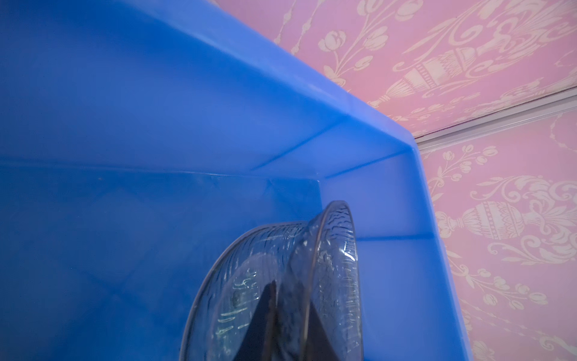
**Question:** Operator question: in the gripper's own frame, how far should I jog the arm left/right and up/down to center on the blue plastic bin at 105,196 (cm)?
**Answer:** left by 8.8 / up by 3.6

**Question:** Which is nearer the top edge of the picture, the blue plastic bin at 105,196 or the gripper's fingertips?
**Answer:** the blue plastic bin at 105,196

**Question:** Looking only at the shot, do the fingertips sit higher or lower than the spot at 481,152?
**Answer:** lower

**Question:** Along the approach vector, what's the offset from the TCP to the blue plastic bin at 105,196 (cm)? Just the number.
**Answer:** 2.2

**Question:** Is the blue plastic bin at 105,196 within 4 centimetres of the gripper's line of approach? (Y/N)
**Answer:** N

